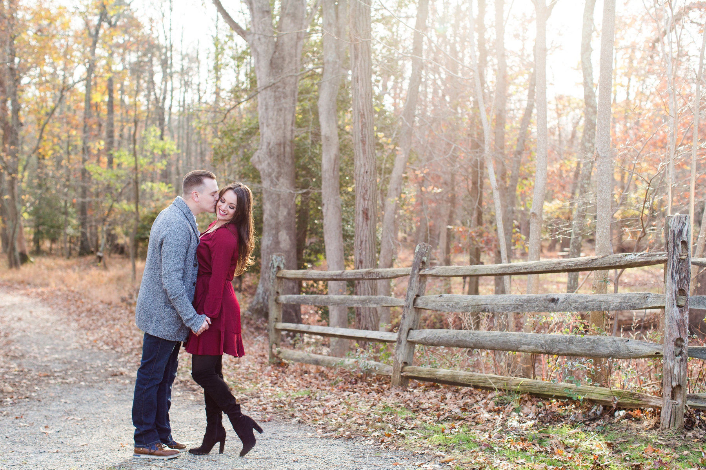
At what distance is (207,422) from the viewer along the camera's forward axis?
12.8 ft

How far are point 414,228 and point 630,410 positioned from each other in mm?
19050

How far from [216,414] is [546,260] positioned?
2.91 meters

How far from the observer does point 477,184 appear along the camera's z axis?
1456 centimetres

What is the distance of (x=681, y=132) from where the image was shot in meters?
8.67

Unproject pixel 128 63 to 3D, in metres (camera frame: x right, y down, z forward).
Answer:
(-9.73, -7.42, 22.72)

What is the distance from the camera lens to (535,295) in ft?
14.7

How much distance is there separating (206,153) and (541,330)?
99.2ft

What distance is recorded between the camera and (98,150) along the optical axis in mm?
26078

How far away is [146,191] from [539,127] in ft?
74.8

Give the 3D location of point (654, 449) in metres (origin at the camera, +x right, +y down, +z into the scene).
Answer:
(1.95, 1.39, 3.41)

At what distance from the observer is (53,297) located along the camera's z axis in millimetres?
15781

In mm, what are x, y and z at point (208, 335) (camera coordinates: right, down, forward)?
(-1017, 703, 3686)

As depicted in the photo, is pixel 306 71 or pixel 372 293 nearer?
pixel 372 293

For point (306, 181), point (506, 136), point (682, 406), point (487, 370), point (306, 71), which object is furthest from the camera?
point (506, 136)

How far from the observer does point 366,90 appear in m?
8.28

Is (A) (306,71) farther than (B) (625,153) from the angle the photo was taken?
Yes

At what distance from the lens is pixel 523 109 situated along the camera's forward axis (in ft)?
50.5

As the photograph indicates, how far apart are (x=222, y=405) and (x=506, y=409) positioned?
238 cm

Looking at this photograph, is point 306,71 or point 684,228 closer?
point 684,228

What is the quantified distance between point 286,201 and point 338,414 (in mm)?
8058

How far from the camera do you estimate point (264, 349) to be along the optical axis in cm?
1008

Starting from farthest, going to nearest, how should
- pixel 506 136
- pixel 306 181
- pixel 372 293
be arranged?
1. pixel 506 136
2. pixel 306 181
3. pixel 372 293
